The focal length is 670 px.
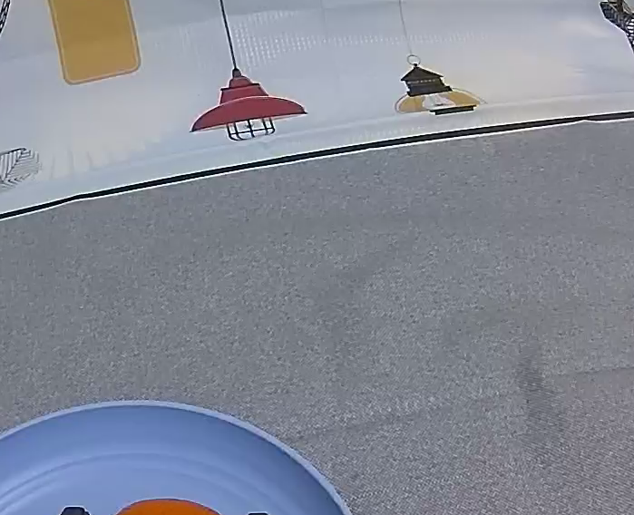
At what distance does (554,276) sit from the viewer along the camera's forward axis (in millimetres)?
354

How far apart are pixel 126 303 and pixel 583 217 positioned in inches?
10.64

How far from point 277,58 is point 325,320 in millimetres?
251

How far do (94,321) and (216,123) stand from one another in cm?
19.4

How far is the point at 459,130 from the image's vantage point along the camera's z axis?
46.1 cm

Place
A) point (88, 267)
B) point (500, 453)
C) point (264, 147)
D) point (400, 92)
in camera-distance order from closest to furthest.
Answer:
point (500, 453)
point (88, 267)
point (264, 147)
point (400, 92)

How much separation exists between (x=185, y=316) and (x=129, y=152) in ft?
0.560

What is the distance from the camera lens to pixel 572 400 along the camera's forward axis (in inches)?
11.60

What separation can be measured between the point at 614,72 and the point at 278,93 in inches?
11.17

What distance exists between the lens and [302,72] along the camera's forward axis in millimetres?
504

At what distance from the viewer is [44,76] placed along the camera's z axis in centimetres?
48.2

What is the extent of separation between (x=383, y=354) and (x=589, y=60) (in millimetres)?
365

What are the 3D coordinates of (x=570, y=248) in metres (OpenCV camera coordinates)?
(0.145, -0.009, 0.370)

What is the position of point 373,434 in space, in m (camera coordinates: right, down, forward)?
(0.025, 0.074, 0.285)

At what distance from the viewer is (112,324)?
1.113ft

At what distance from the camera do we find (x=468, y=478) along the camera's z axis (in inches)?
10.52

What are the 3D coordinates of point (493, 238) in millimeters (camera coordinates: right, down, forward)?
(100, -13, 377)

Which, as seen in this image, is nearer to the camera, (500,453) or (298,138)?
(500,453)

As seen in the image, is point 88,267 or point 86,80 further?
point 86,80

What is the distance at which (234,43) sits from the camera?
0.502 m

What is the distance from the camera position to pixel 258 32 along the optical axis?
0.504 metres

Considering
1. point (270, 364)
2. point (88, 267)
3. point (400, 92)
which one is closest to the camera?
point (270, 364)

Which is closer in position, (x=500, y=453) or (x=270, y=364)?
(x=500, y=453)
